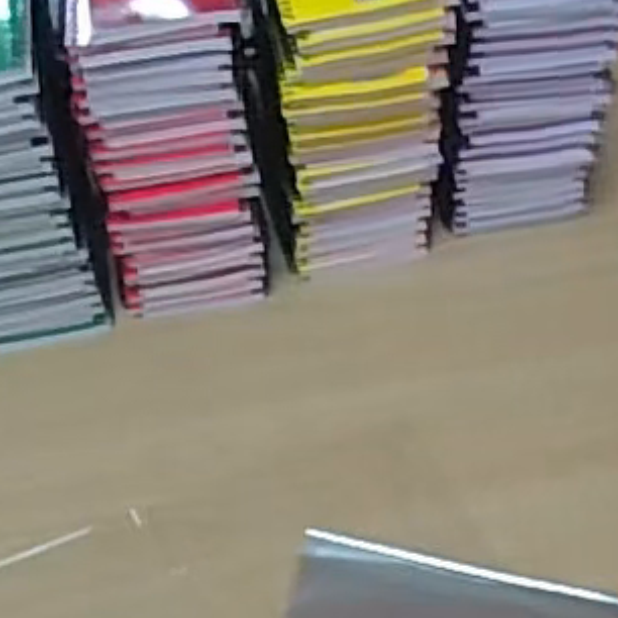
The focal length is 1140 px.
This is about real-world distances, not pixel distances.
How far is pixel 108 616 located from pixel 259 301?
24.1 cm

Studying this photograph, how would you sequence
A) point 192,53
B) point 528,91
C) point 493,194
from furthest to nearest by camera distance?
point 493,194
point 528,91
point 192,53

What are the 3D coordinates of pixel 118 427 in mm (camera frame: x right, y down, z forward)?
(-121, 75, 718)

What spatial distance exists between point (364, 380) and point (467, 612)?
0.173 meters

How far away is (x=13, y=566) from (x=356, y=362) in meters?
0.247

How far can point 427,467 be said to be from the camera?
0.686m

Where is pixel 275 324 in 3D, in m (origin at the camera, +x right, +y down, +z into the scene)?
(-0.022, 0.010, 0.763)

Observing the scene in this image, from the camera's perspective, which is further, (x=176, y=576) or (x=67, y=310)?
(x=67, y=310)

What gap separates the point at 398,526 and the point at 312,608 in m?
0.080

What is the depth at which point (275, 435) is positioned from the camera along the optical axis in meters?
0.706

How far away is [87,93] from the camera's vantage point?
634 mm

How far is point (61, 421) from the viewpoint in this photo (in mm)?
727

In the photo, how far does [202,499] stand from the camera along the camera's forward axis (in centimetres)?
67.9

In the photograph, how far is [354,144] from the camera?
0.695m

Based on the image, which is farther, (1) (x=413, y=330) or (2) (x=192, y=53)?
(1) (x=413, y=330)

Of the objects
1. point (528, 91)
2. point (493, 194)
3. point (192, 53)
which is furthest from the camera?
point (493, 194)

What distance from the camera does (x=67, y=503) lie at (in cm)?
68.1

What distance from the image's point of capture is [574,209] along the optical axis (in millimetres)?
798

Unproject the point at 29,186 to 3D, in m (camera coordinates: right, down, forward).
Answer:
(-0.163, -0.071, 0.661)

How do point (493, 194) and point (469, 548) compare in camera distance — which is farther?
point (493, 194)

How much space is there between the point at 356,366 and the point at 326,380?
22 millimetres

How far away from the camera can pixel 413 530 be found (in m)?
0.667

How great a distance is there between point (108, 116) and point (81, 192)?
7.3 cm
